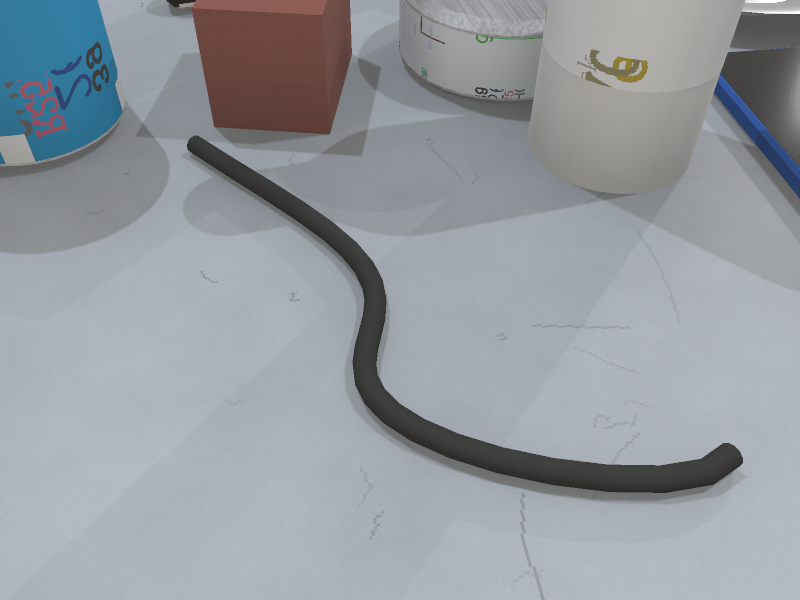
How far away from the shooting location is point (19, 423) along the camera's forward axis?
0.661 feet

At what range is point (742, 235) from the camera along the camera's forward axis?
25.5 centimetres

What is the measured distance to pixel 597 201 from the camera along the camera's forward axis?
0.267 metres

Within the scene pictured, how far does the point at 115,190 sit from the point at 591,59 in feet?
0.540

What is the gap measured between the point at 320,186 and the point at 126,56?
0.126 m

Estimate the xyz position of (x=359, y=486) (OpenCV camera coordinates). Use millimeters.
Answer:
(-10, 46, 190)

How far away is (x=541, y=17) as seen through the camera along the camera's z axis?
285 millimetres

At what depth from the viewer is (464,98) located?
1.018 feet

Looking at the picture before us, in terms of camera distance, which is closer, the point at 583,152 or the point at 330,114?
the point at 583,152

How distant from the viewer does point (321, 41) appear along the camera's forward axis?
266 mm

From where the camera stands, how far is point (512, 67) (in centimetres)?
29.3

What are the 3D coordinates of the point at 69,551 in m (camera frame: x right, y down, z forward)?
(-0.076, 0.058, 0.178)

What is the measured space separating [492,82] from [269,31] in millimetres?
87

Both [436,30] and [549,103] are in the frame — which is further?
[436,30]

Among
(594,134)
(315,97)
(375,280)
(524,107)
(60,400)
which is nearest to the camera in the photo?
(60,400)

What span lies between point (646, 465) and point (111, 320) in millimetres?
153

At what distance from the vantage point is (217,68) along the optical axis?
0.277m
